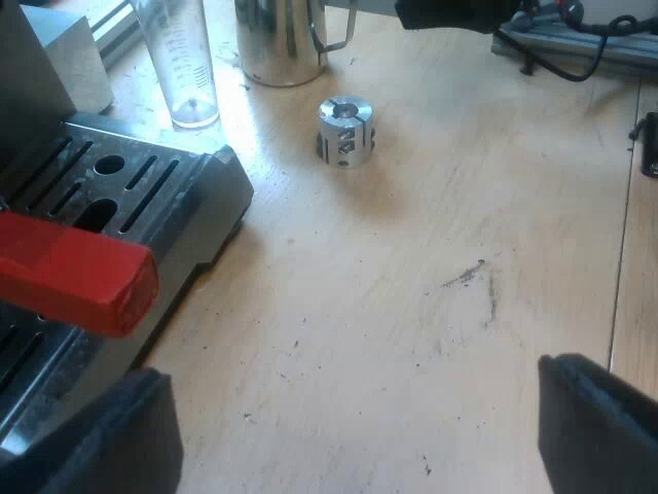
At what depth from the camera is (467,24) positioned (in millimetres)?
493

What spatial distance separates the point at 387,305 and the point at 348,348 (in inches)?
1.61

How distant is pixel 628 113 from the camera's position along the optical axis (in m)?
0.517

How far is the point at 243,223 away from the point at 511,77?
0.283 metres

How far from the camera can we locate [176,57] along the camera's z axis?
0.469 metres

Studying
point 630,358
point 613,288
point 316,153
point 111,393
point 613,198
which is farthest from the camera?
point 316,153

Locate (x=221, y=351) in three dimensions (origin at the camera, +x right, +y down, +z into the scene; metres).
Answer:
(-0.069, 0.053, 0.373)

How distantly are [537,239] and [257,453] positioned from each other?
234 millimetres

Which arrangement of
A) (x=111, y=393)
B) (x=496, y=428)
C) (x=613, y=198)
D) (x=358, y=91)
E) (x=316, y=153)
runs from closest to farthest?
(x=111, y=393) → (x=496, y=428) → (x=613, y=198) → (x=316, y=153) → (x=358, y=91)

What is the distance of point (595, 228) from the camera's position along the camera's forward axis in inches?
17.01

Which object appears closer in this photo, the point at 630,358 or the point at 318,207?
the point at 630,358

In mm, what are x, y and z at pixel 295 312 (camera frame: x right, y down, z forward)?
(-26, 31, 391)

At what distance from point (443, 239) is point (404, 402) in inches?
5.09

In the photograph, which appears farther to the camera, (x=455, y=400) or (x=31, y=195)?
(x=31, y=195)

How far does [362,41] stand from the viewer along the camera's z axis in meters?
0.598

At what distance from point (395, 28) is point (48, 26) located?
0.313 m

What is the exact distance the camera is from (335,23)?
0.620 m

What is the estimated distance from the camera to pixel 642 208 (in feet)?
1.460

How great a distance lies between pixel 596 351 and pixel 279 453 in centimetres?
19.2

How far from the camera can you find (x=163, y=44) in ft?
1.510

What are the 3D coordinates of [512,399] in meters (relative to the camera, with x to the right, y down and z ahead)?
(0.097, 0.076, 0.348)

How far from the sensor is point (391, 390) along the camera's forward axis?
35.3cm

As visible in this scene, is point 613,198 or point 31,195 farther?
point 613,198
